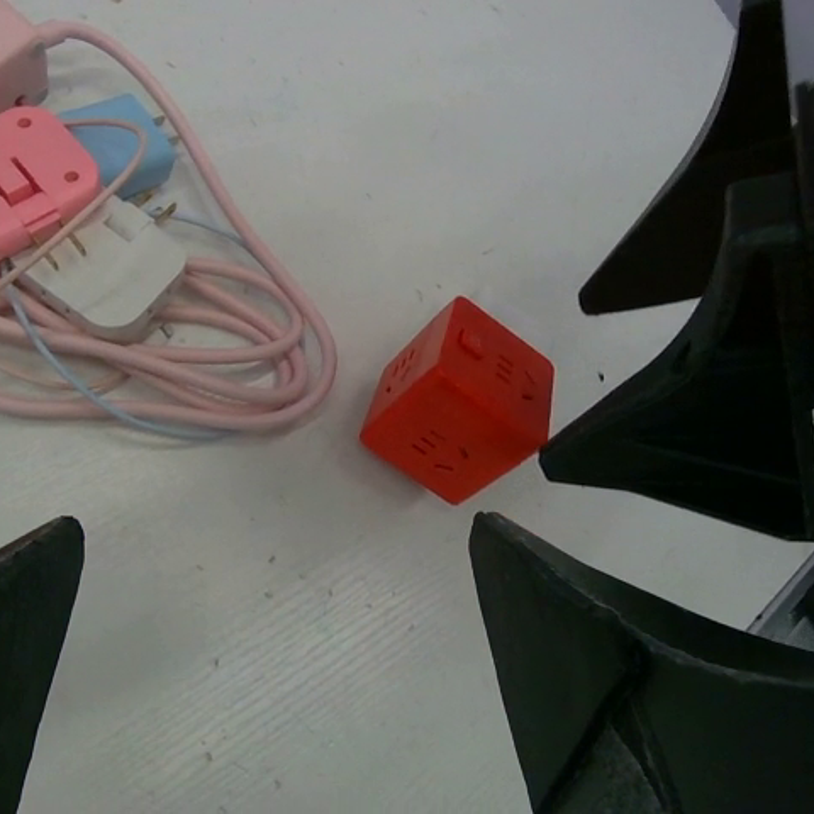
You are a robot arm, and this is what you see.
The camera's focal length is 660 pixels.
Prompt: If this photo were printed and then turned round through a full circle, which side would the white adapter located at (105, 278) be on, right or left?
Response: left

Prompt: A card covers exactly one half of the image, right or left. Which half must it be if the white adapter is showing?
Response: right

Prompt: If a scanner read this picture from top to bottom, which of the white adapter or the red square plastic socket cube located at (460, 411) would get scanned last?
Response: the red square plastic socket cube

